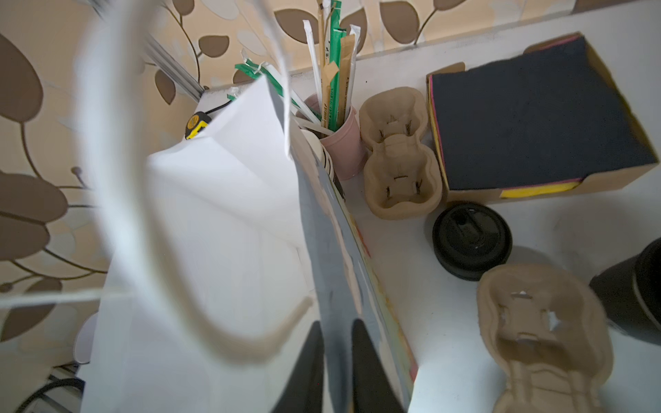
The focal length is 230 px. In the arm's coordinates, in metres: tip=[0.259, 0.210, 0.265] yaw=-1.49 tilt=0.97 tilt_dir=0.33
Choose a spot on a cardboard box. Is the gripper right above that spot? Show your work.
Cardboard box: at (472, 196)
Spot straight below the gripper: (334, 335)
Offset right in the image: about 0.117 m
Offset up in the image: about 0.152 m
Image right, in the arm's axes = (cos(yaw), sin(yaw)) = (cos(-1.49), sin(-1.49)) = (0.081, -0.997)
Image up, in the arm's axes = (-sin(yaw), cos(yaw)) = (0.997, 0.081)
Move = offset right * image right + offset up * image up = 0.117 * (0.081, -0.997) + 0.152 * (0.997, 0.081) = (0.161, -0.104) m
Goal = tip + move = (0.259, 0.210) + (0.161, -0.104) = (0.420, 0.106) m
Distance to move = sqrt(0.161^2 + (-0.104)^2) = 0.192 m
Lined up (within 0.02 m)? 0.192 >= 0.02, so no
